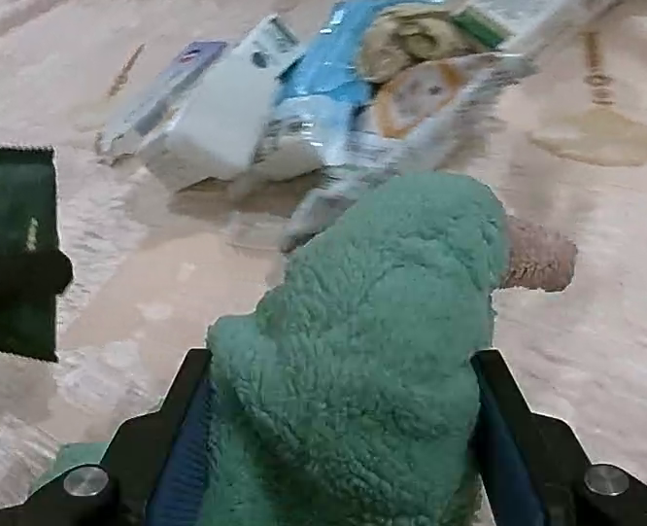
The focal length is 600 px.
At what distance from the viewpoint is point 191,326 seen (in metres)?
0.272

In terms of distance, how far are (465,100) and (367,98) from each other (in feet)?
0.248

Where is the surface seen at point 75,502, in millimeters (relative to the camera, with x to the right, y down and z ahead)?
(-33, 33, 72)

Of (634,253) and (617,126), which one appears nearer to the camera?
(634,253)

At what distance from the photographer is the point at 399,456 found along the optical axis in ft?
0.327

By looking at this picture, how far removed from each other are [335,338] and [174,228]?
24.3cm

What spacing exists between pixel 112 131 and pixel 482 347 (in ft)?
1.136

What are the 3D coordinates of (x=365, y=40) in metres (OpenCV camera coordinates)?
(0.023, -0.120, 0.310)

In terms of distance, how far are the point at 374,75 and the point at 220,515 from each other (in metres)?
0.251

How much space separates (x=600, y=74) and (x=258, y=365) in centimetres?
24.7

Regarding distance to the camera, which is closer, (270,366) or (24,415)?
(270,366)

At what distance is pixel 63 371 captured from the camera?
278 mm

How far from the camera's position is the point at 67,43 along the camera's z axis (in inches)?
22.51

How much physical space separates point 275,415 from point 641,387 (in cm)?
12.7

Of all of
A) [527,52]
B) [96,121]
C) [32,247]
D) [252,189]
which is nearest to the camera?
[32,247]

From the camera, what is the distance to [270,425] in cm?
10.5

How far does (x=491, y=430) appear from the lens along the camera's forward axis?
0.099 metres

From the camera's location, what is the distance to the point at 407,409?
9.8 centimetres

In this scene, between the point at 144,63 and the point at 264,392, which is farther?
the point at 144,63

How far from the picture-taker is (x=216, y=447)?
0.112 metres

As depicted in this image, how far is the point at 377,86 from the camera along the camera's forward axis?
12.19 inches

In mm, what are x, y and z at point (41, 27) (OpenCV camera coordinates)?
(-343, -277, 627)

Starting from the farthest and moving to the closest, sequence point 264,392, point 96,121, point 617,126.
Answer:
1. point 96,121
2. point 617,126
3. point 264,392
